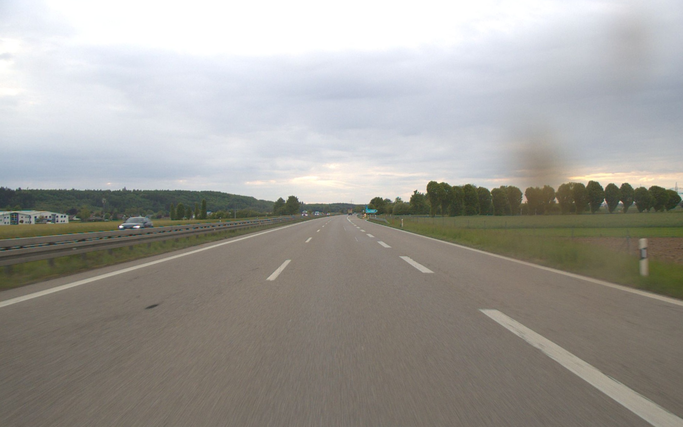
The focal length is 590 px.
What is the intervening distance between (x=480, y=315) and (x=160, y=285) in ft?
22.7

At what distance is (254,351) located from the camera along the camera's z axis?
6583 mm

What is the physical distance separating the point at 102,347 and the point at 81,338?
749mm

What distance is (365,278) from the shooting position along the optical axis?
551 inches

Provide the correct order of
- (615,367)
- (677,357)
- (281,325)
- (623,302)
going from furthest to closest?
(623,302)
(281,325)
(677,357)
(615,367)

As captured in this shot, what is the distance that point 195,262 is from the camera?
60.6 feet

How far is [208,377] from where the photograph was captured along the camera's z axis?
5584 mm

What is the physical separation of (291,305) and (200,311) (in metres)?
1.52

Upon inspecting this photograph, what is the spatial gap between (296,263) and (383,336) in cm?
1093

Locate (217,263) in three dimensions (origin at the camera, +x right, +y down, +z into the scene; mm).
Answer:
(-3774, 1453, 18069)

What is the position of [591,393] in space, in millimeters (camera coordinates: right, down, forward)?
(2183, 1495, 5152)

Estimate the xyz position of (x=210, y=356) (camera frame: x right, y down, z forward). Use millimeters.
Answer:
(-1412, 1469, 6422)

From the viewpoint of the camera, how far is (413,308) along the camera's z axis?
31.4 ft

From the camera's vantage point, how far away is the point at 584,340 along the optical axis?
290 inches

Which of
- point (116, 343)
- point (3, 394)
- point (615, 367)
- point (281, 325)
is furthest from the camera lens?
point (281, 325)

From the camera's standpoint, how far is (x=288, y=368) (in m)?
5.81

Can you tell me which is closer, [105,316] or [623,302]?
[105,316]

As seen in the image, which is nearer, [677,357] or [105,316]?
[677,357]

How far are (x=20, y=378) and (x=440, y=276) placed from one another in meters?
10.7

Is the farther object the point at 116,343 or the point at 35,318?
the point at 35,318

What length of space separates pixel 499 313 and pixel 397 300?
1901mm

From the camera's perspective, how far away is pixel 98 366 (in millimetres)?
5909

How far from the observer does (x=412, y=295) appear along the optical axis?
36.6 feet
